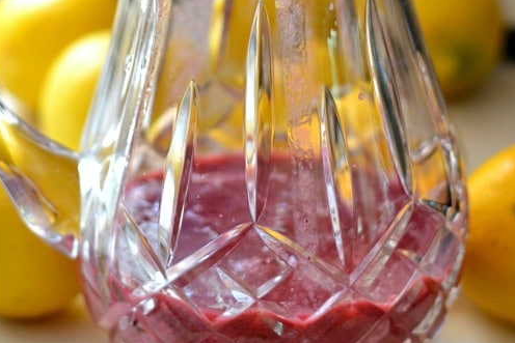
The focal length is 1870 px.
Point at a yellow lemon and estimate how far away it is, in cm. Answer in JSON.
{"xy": [41, 28], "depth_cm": 84.5}
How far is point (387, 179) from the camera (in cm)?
61.3
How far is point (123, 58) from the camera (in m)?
0.617
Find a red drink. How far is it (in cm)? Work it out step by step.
Position in the image: (274, 306)
Endpoints: (93, 309), (442, 303)
Span in pixels = √((442 − 93)² + (309 − 303)²) = 349 px
Physical span ≈ 11.0 cm
Depth = focal length × physical span / span in pixels = 1870 × 11.0 / 349 = 58.9 cm
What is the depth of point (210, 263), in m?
0.588
